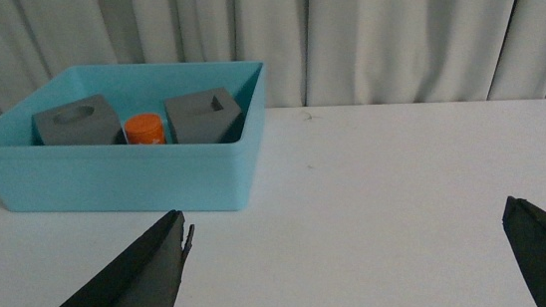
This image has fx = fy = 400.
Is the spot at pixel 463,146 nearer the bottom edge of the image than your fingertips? No
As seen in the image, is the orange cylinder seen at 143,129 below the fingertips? No
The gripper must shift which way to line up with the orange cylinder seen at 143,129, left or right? left
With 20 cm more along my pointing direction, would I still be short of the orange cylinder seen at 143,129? Yes
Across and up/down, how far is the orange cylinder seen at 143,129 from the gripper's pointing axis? Left: 20.0 cm, down: 18.3 cm
